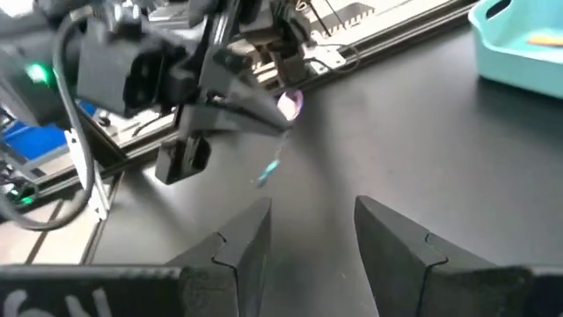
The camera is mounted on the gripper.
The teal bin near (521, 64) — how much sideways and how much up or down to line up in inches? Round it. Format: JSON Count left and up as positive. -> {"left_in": -9, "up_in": 2}
